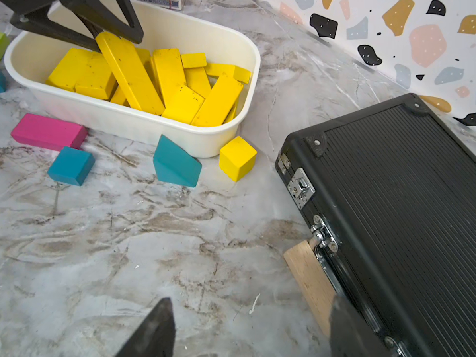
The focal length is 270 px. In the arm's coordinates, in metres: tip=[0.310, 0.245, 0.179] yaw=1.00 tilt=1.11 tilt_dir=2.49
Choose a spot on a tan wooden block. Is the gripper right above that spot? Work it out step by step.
Tan wooden block: at (311, 276)
Where the gripper would land: (225, 347)
Error right in the picture ≈ 0.075 m
Error up in the picture ≈ 0.052 m
Picture right, in the arm's axes = (cos(yaw), sin(yaw)) = (cos(1.00), sin(1.00)) = (0.540, 0.841)
Picture up, in the arm's axes = (-sin(yaw), cos(yaw)) = (-0.841, 0.540)
Move = error right · picture right + error up · picture up = 0.075 · (0.540, 0.841) + 0.052 · (-0.841, 0.540) = (-0.003, 0.091) m
New position = tip + move = (0.310, 0.245) + (-0.003, 0.091) = (0.307, 0.336) m
Length of the move = √((-0.003)² + 0.091²) = 0.091 m
Lined up (within 0.02 m)? 0.091 ≥ 0.02, so no
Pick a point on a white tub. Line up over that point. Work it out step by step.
White tub: at (132, 123)
Where the gripper would land: (225, 347)
Error right in the picture ≈ -0.107 m
Error up in the picture ≈ 0.167 m
Picture right, in the arm's axes = (cos(yaw), sin(yaw)) = (cos(1.00), sin(1.00)) = (0.540, 0.841)
Picture up, in the arm's axes = (-sin(yaw), cos(yaw)) = (-0.841, 0.540)
Move = error right · picture right + error up · picture up = -0.107 · (0.540, 0.841) + 0.167 · (-0.841, 0.540) = (-0.198, 0.000) m
New position = tip + move = (0.310, 0.245) + (-0.198, 0.000) = (0.112, 0.245) m
Length of the move = √((-0.198)² + 0.000²) = 0.198 m
Lined up before the move (within 0.02 m)? 0.198 ≥ 0.02, so no
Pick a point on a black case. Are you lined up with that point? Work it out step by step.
Black case: at (455, 231)
Where the gripper would land: (225, 347)
Error right in the picture ≈ 0.203 m
Error up in the picture ≈ 0.083 m
Picture right, in the arm's axes = (cos(yaw), sin(yaw)) = (cos(1.00), sin(1.00)) = (0.540, 0.841)
Picture up, in the arm's axes = (-sin(yaw), cos(yaw)) = (-0.841, 0.540)
Move = error right · picture right + error up · picture up = 0.203 · (0.540, 0.841) + 0.083 · (-0.841, 0.540) = (0.040, 0.216) m
New position = tip + move = (0.310, 0.245) + (0.040, 0.216) = (0.350, 0.461) m
Length of the move = √(0.040² + 0.216²) = 0.220 m
Lined up (within 0.02 m)? 0.220 ≥ 0.02, so no
